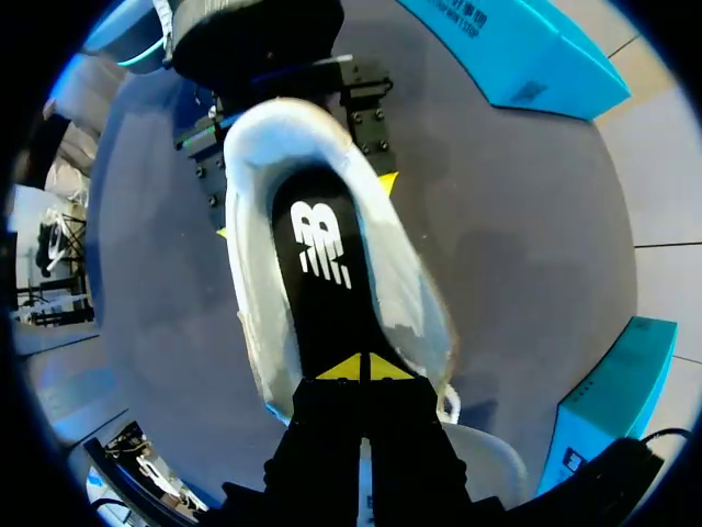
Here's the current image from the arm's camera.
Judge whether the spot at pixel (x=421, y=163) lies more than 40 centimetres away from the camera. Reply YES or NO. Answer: NO
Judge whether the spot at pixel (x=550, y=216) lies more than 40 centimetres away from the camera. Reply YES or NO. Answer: NO
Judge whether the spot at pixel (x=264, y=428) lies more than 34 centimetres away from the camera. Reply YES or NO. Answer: NO
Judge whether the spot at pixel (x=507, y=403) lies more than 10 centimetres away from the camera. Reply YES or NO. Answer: YES
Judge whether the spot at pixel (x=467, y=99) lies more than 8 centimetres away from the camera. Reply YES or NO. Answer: YES
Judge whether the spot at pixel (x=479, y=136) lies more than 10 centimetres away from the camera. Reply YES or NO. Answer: YES
